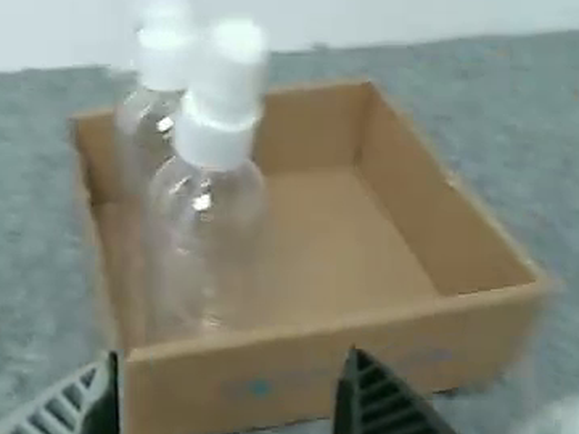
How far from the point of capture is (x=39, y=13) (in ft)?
1.667

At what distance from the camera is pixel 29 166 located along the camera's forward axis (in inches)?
16.45

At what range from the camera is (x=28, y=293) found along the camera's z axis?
0.340 metres

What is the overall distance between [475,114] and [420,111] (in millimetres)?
36

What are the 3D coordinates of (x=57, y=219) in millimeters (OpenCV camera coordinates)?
(-126, 1, 384)

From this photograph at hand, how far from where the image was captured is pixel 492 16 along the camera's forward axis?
59.9 cm

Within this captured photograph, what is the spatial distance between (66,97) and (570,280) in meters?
0.327

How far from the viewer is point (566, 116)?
20.36 inches

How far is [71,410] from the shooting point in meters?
0.106

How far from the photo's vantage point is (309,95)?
0.420m

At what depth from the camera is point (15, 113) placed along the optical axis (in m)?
0.459

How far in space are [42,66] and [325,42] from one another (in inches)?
8.64

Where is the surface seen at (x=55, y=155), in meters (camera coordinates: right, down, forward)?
(-0.142, -0.038, 0.429)

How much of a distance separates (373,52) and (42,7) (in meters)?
0.246

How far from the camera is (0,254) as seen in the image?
1.169 feet

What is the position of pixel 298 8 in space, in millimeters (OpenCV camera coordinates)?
(6, -156, 559)
